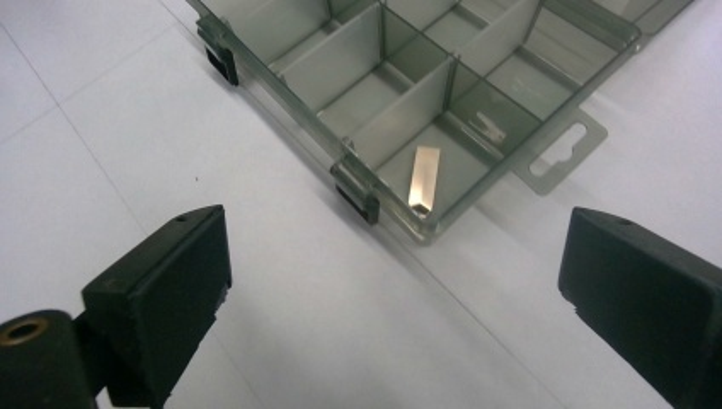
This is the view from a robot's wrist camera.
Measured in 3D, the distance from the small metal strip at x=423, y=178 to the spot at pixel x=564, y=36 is 12 centimetres.
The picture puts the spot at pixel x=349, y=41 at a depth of 18 centimetres.
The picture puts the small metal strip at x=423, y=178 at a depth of 18 centimetres.
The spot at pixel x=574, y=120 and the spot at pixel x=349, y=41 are 11 centimetres apart.
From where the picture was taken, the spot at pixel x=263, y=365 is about 16 centimetres away.
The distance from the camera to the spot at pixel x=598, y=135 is 15 centimetres.
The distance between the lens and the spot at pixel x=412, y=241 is 18 centimetres.
